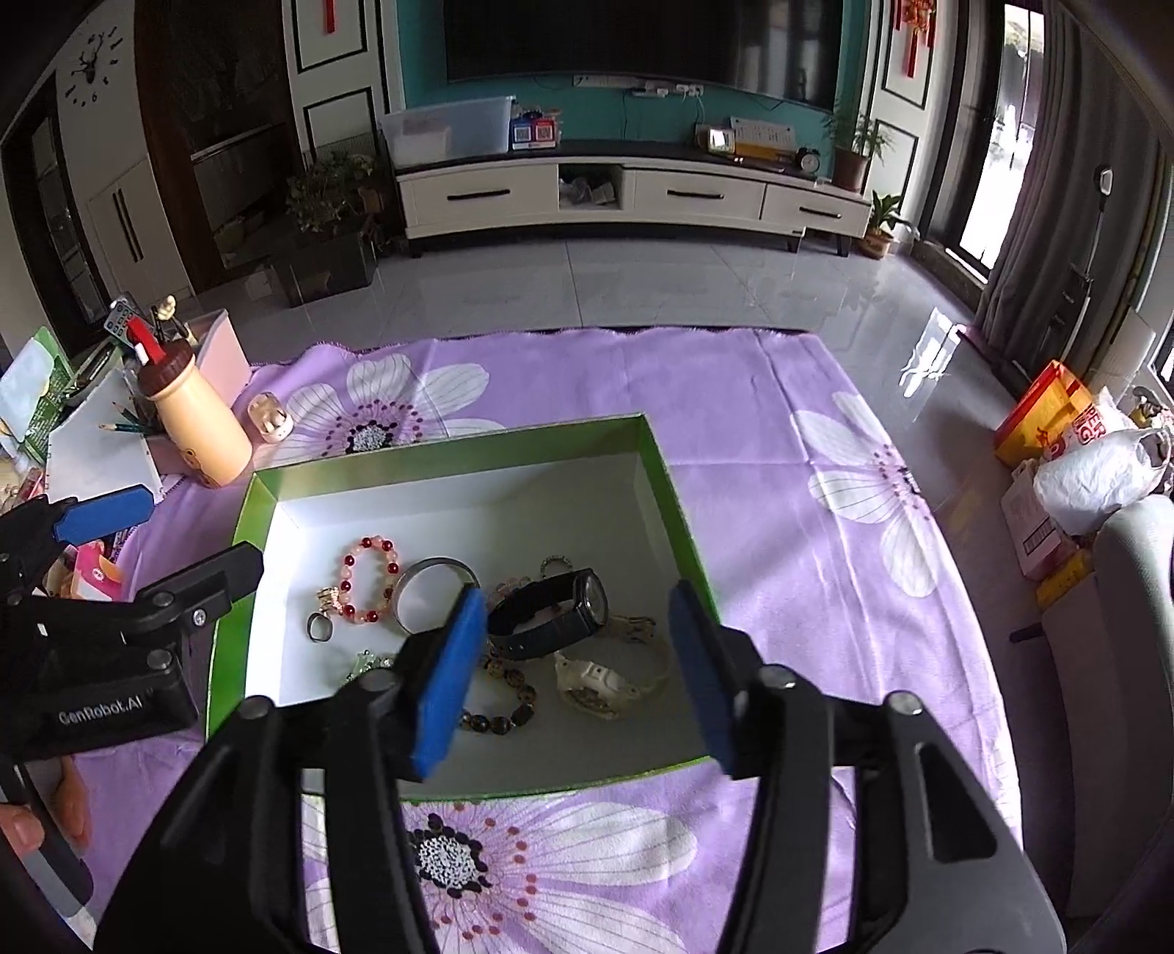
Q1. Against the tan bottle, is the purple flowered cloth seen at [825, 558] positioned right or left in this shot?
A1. Right

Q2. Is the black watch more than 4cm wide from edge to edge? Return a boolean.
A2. True

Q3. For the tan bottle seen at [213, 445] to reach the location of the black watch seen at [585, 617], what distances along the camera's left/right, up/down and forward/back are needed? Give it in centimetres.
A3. 34.0cm right, 10.2cm down and 8.6cm back

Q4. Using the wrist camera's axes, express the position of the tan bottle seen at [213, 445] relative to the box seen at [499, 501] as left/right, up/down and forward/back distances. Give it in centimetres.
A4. 27.8cm left, 4.7cm up and 1.1cm back

